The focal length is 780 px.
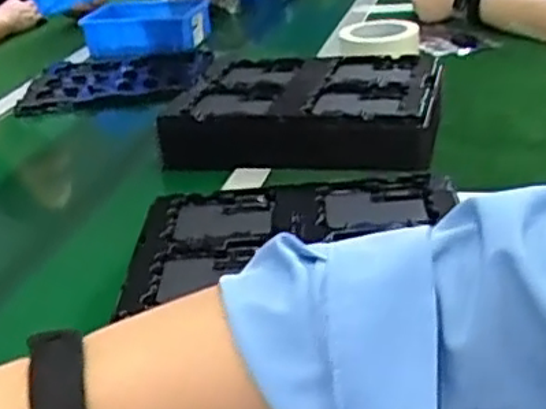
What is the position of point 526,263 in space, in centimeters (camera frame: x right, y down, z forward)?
(9.1, 2.1, 27.9)

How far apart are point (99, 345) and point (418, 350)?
129 millimetres

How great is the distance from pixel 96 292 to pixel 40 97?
1.823ft

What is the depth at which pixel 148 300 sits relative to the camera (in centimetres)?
62.2

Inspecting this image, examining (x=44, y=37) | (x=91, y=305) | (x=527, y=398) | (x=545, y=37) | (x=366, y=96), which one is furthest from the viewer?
(x=44, y=37)

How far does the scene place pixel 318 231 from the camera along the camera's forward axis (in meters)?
0.689

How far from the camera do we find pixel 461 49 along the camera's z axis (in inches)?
43.68

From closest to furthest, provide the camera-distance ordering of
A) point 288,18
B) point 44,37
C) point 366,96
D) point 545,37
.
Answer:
point 366,96 < point 545,37 < point 44,37 < point 288,18

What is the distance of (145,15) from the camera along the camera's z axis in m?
1.276

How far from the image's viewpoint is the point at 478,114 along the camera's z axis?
965 millimetres

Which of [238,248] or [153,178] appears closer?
[238,248]

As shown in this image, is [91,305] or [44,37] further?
[44,37]

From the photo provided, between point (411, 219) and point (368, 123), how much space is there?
5.01 inches

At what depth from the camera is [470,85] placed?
1.012 meters

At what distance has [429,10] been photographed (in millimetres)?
1312

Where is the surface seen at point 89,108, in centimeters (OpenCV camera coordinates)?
(-26.6, -13.9, 113.1)

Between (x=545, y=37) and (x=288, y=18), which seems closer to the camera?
(x=545, y=37)

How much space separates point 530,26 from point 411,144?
0.380 metres

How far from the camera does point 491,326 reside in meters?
0.285

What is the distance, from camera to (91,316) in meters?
0.664

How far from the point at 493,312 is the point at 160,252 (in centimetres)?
42.7

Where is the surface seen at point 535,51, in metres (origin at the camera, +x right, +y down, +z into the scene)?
(0.347, -0.202, 1.036)

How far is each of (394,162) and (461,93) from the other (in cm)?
26.1
